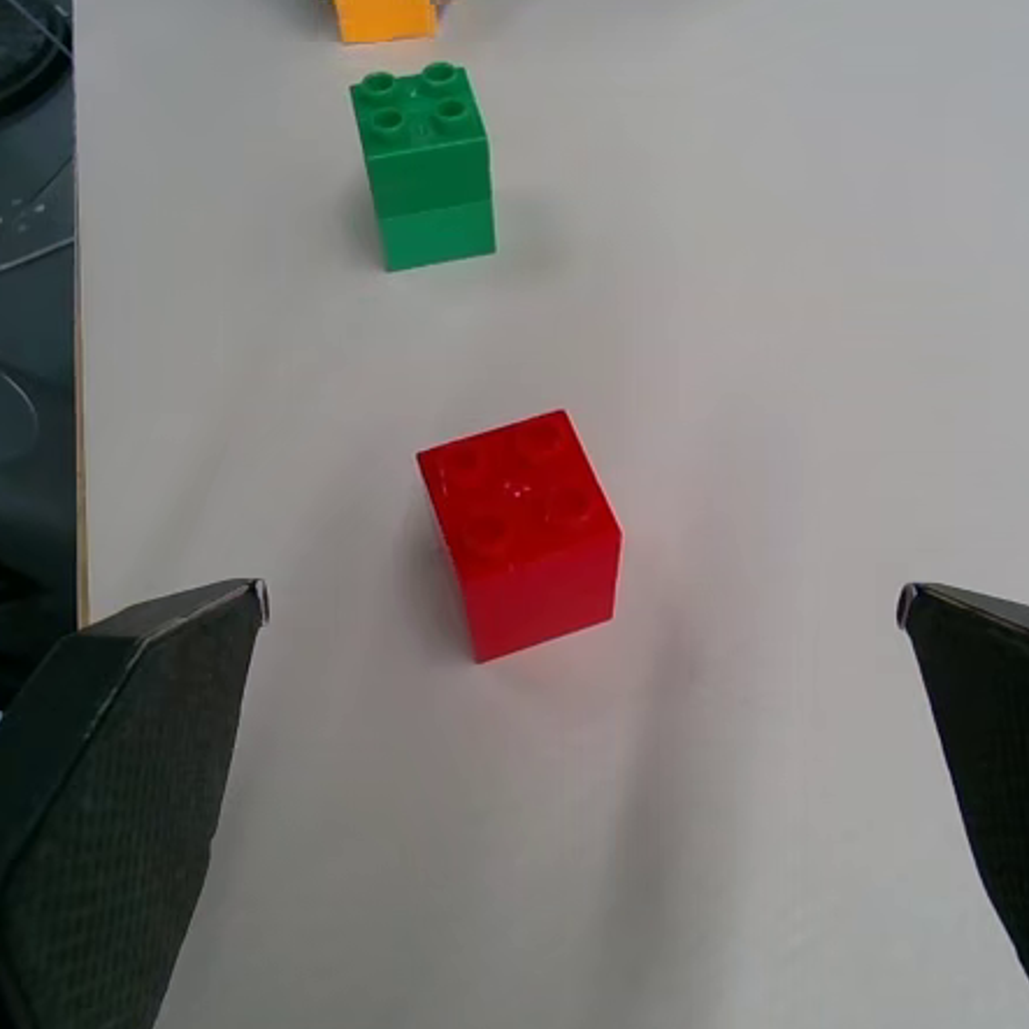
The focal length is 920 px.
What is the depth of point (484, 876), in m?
0.169
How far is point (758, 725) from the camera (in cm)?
18.1
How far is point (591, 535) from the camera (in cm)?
16.5
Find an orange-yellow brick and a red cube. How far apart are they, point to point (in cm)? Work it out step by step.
Orange-yellow brick: pixel (384, 3), depth ~ 30.1 cm
Red cube: pixel (533, 537), depth ~ 16.5 cm
Difference in the image plane ~ 18.2 cm
Depth difference = 30.1 - 16.5 = 13.6 cm
Straight-line distance = sqrt(difference in the image plane**2 + depth difference**2) = sqrt(18.2**2 + 13.6**2) = 22.7 cm
